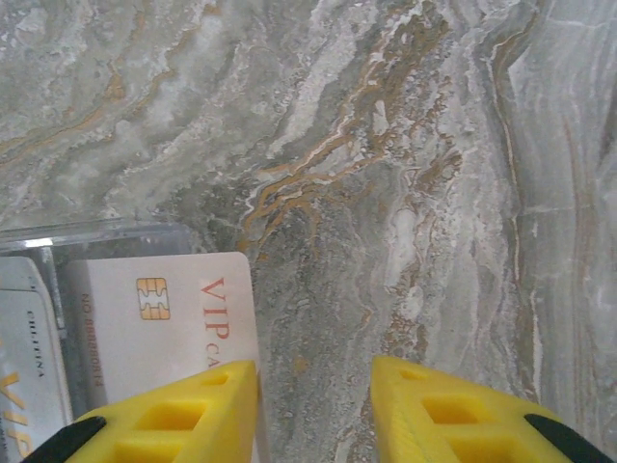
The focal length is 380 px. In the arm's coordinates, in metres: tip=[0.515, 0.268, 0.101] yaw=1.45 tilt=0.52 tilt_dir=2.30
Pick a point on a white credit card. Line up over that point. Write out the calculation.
White credit card: at (35, 405)
Going straight down, the gripper lands at: (249, 303)
Offset right in the image ≈ -0.068 m
Offset up in the image ≈ -0.010 m
Image right, in the arm's axes = (cos(yaw), sin(yaw)) = (cos(1.45), sin(1.45)) = (0.121, 0.993)
Image up, in the arm's axes = (-sin(yaw), cos(yaw)) = (-0.993, 0.121)
Move = offset right * image right + offset up * image up = -0.068 * (0.121, 0.993) + (-0.010) * (-0.993, 0.121) = (0.002, -0.069) m
Target = tip + move = (0.515, 0.268) + (0.002, -0.069) = (0.517, 0.199) m
Length of the move = sqrt(0.002^2 + (-0.069)^2) = 0.069 m
Lined up already (within 0.02 m)? 0.069 >= 0.02, so no
